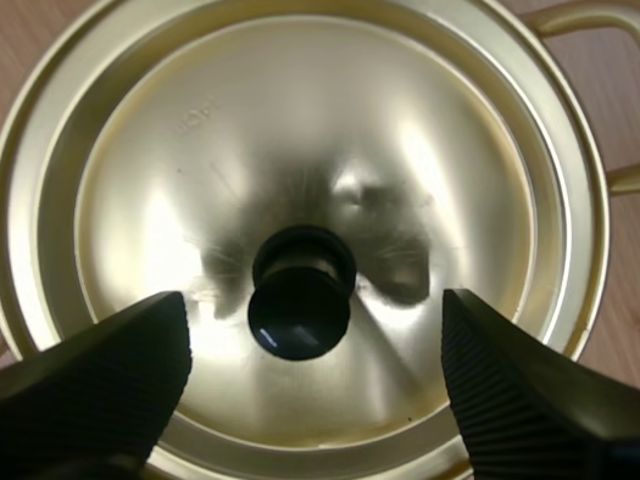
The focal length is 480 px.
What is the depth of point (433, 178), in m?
0.13
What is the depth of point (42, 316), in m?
0.12
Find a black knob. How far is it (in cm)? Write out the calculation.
Pixel: (304, 272)
Edges: (256, 289), (349, 298)
Size in the image = sqrt((349 - 256)^2 + (298 - 289)^2) = 93 px
True size ≈ 2.0 cm
Depth = focal length * true size / size in the image = 480 * 2.0 / 93 = 10.3 cm
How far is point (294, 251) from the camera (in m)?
0.12
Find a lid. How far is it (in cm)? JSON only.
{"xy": [274, 83], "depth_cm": 12.4}
